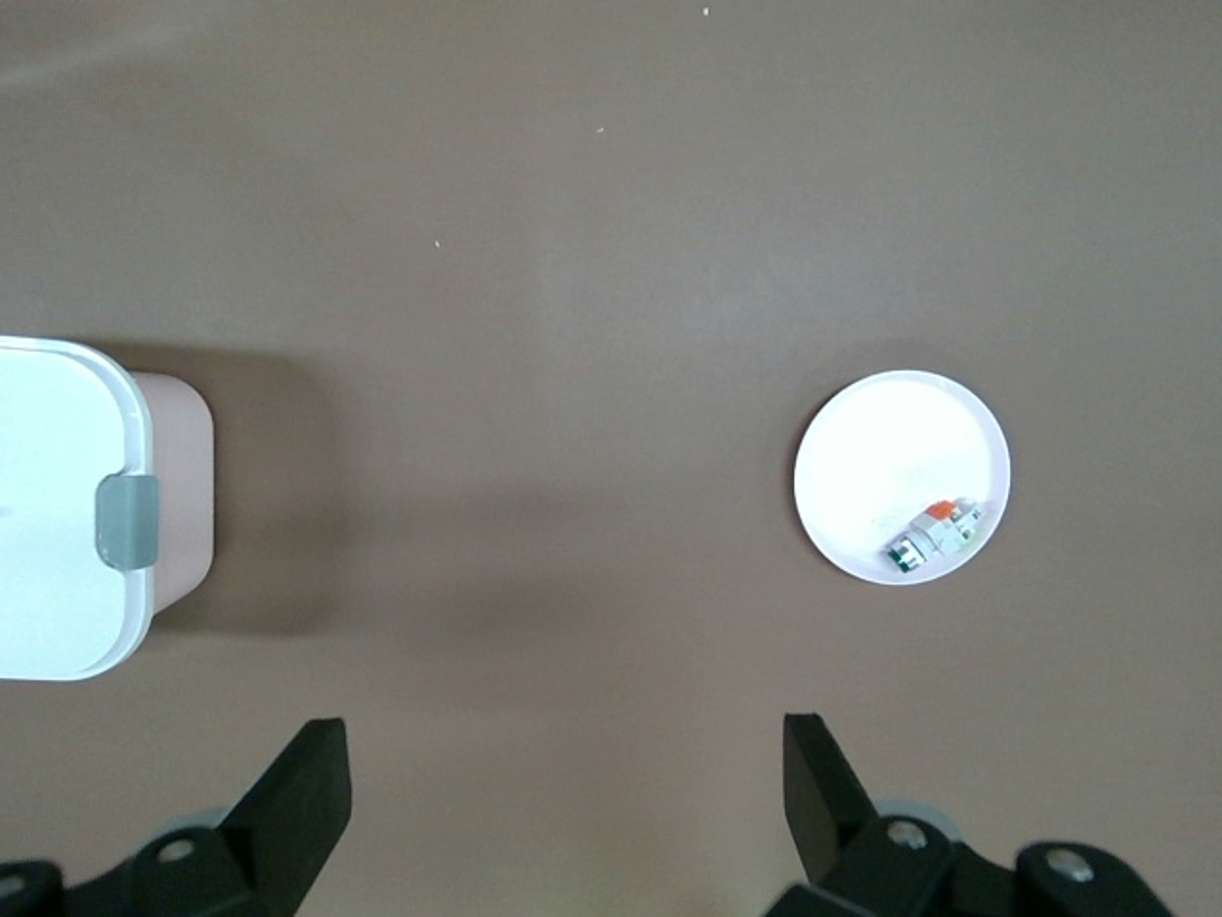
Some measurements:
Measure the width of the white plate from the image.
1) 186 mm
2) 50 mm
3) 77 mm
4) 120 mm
1)
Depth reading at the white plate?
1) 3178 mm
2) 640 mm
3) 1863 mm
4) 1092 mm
2)
